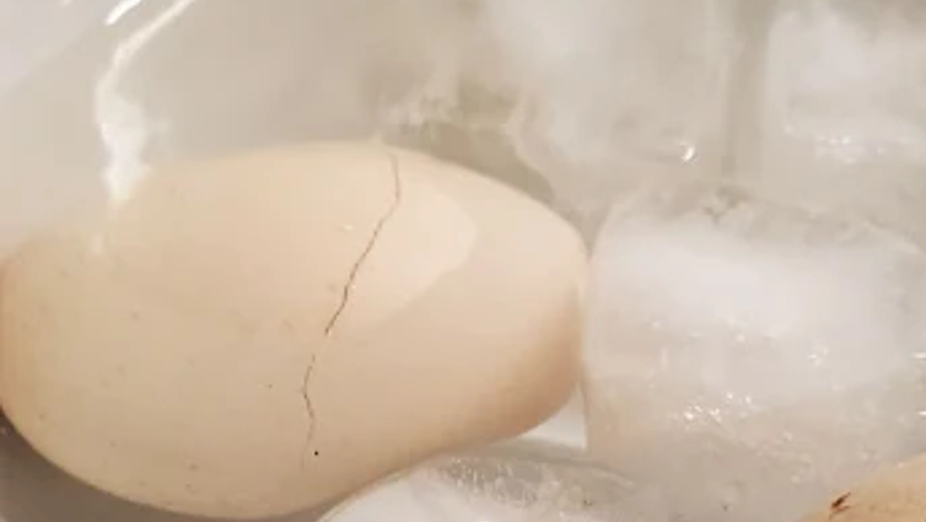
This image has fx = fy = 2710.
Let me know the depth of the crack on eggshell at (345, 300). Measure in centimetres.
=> 26.4 centimetres
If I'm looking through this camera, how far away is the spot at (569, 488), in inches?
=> 10.2 inches
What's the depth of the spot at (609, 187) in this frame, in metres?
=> 0.297 metres
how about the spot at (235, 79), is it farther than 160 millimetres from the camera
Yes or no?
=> Yes
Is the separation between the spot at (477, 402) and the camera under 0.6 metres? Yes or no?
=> Yes
